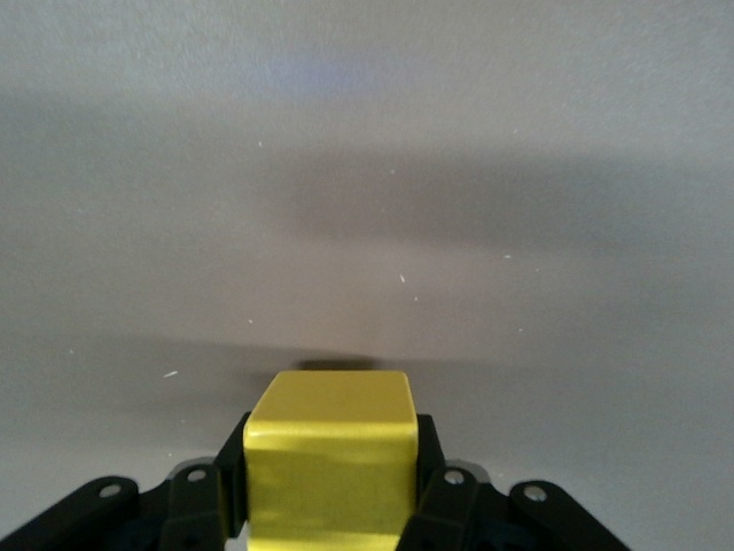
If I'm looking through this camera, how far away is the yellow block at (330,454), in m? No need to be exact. It's 0.12 m away.
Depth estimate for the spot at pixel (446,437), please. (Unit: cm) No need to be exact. Looks like 20 cm.
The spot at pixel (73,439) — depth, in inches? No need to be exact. Somewhere near 8 in.
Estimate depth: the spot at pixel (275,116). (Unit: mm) Around 149 mm.
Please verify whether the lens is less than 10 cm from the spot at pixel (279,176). Nope.
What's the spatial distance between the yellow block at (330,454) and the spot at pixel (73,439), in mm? Best guess: 141 mm.
